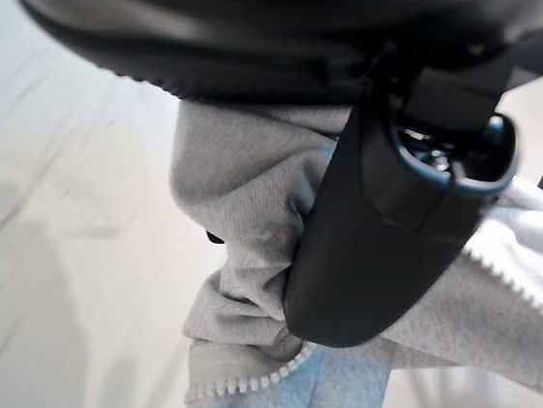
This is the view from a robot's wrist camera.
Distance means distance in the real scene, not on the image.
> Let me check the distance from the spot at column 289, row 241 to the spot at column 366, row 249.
24 mm
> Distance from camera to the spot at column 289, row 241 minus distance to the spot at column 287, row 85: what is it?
22 mm
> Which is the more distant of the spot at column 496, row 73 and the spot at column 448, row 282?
the spot at column 448, row 282
